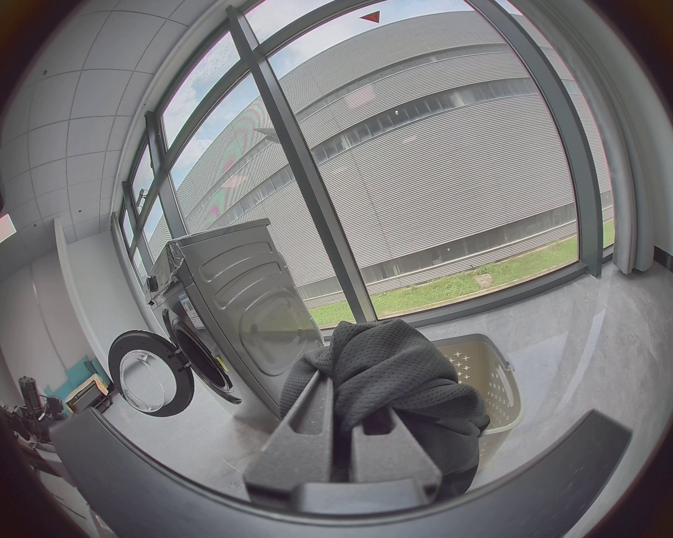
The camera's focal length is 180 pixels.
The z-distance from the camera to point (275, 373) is 514 mm.
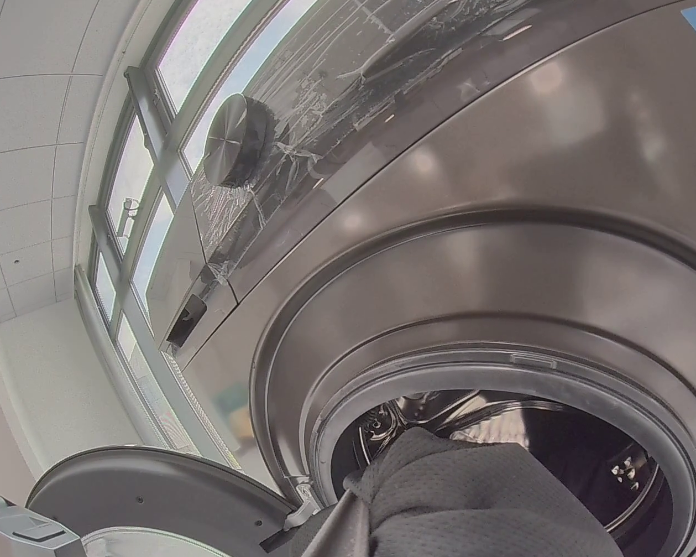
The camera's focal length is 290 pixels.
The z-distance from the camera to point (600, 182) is 87 mm.
